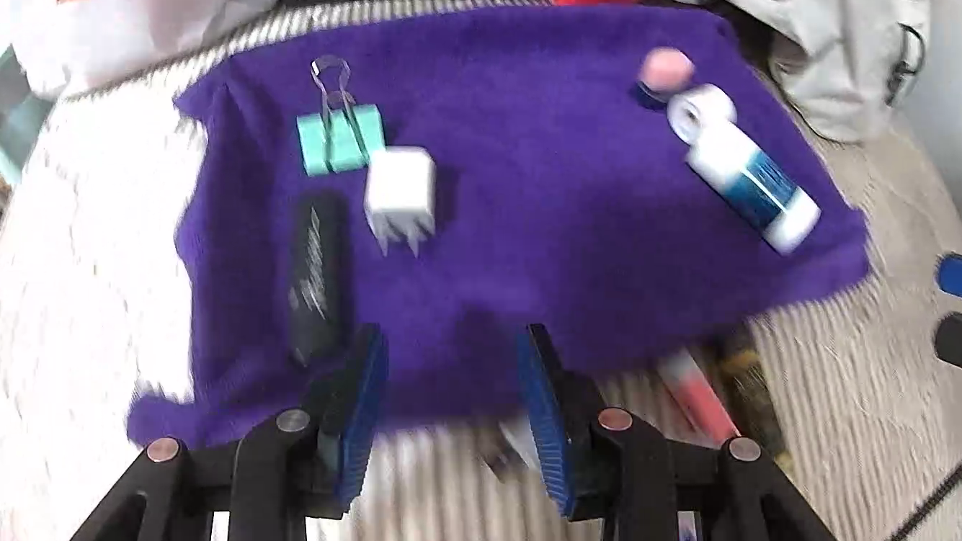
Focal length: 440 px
Question: Which is nearer to bumping into the top border of the picture: the pink-capped jar or the white plug adapter?
Answer: The pink-capped jar.

Question: Suppose the camera faces due south. Is the pink-capped jar on the east or west side of the white plug adapter?
Answer: West.

Question: Which word wrongly describes where the white-and-blue bottle near (x=752, y=185) is relative to the white plug adapter, right or left?
Answer: Left.

Question: Rejecting the object shown lower in the frame, which of the white-and-blue bottle near (x=752, y=185) or the pink-capped jar would be chosen?
Answer: The pink-capped jar.

